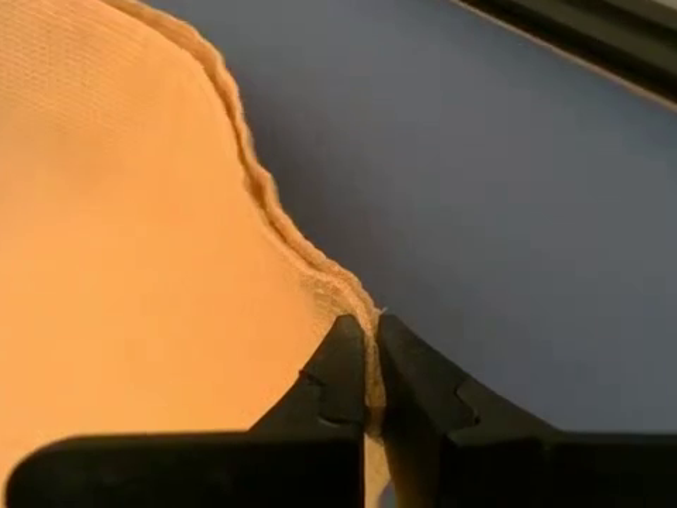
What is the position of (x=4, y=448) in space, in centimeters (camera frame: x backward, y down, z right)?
(-21.5, 9.4, -16.3)

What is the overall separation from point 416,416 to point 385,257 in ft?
0.477

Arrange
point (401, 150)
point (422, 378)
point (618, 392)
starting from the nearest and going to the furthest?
point (422, 378) < point (618, 392) < point (401, 150)

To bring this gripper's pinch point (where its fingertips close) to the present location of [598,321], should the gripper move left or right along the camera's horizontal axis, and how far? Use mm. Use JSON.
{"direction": "right", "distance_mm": 93}

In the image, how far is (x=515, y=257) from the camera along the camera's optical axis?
19.2cm

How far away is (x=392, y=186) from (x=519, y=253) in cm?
6.4

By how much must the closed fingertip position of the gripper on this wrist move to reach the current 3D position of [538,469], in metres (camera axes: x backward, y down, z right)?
(0.071, -0.001, 0.009)

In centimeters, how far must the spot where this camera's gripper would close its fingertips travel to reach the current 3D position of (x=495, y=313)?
10.1

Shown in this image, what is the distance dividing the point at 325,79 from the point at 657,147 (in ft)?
0.495

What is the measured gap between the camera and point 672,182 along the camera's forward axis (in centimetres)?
17.4

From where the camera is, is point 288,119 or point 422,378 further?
point 288,119

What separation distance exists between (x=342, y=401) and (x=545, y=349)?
0.476 ft

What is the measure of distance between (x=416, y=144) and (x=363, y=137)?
2.7 centimetres

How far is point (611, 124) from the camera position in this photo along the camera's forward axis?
184 millimetres

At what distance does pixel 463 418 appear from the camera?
0.062 meters

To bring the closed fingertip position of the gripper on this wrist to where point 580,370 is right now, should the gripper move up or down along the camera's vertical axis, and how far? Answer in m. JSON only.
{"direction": "down", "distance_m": 0.026}

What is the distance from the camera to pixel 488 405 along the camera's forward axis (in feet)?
0.214

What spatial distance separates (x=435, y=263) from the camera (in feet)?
0.669

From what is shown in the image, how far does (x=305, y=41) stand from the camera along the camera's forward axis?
24.2 cm

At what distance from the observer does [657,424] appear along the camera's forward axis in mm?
167

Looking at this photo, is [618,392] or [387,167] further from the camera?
[387,167]

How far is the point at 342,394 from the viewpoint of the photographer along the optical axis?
6.8 centimetres

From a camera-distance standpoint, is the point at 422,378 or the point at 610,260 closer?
the point at 422,378

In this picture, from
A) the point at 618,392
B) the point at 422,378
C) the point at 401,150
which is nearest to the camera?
the point at 422,378

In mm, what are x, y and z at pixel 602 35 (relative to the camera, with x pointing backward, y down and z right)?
(-177, -84, 102)

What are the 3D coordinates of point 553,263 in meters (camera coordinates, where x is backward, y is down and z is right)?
(-0.186, 0.004, 0.087)

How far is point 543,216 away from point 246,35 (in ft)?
0.615
